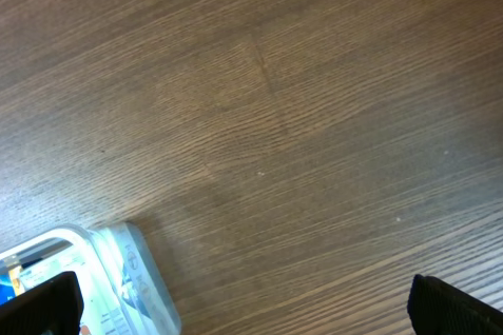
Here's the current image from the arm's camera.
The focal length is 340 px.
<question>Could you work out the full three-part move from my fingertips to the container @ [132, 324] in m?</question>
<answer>Left 0.090m, then down 0.141m, then forward 0.106m</answer>
